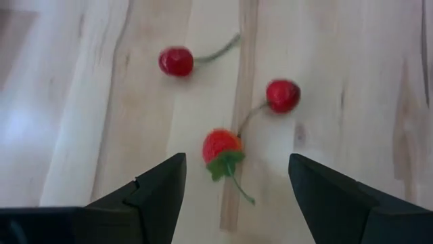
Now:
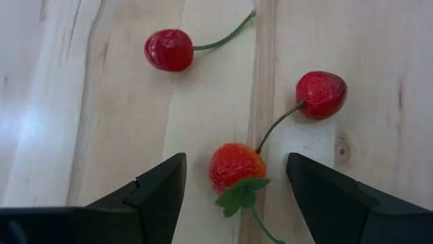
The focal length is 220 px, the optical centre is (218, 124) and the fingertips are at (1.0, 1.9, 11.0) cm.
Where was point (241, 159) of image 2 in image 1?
[224, 139]
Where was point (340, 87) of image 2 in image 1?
[294, 91]
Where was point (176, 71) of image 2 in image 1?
[181, 77]
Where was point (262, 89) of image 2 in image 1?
[243, 91]
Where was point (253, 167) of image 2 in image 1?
[233, 146]
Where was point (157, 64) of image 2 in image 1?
[167, 72]
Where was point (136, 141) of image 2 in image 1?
[147, 133]
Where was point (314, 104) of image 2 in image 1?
[277, 102]
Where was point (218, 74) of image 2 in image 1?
[211, 80]
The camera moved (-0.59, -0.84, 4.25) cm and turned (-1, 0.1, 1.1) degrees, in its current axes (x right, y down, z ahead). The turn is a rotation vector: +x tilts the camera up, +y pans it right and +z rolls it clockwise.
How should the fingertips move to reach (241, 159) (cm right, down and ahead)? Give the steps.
In image 1: (224, 139)
Lens distortion: small
Corrected for the turn = (224, 139) rotated by (1, -0.1, -1.1) degrees = (224, 135)
Shift in y = 135 - 159 = -24 px
Pixels from centre = 135 - 124 = 11 px
Depth = (focal length * move down - pixels from centre * move ahead) / shift = (220 * (-0.84) - 11 * 4.25) / (-24) = (-184.8 - 46.75) / (-24) = -231.55 / (-24) = 9.6 cm
Right of the camera = (x - centre x) * depth / focal length = (241 - 218) * 9.6 / 220 = 1.0 cm
Down from the camera = (y - centre y) * depth / focal length = (159 - 124) * 9.6 / 220 = 1.5 cm
From the fingertips = (right, down, depth) - fingertips = (1.0, 1.5, 9.6) - (1.0, 1.9, 11.0) = (0.0, -0.4, -1.4) cm
Between the fingers? yes
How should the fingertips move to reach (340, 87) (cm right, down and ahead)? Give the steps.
In image 1: (294, 91)
Lens distortion: small
Corrected for the turn = (294, 91) rotated by (1, -0.1, -1.1) degrees = (293, 86)
Shift in x = 293 - 340 = -47 px
Pixels from centre = 293 - 218 = 75 px
Depth = (focal length * move right - pixels from centre * move ahead) / shift = (220 * (-0.59) - 75 * 4.25) / (-47) = (-129.8 - 318.75) / (-47) = -448.55 / (-47) = 9.5 cm
Right of the camera = (x - centre x) * depth / focal length = (340 - 218) * 9.5 / 220 = 5.3 cm
Down from the camera = (y - centre y) * depth / focal length = (87 - 124) * 9.5 / 220 = -1.6 cm
From the fingertips = (right, down, depth) - fingertips = (5.3, -1.6, 9.5) - (1.0, 1.9, 11.0) = (4.3, -3.5, -1.5) cm
Between the fingers? no
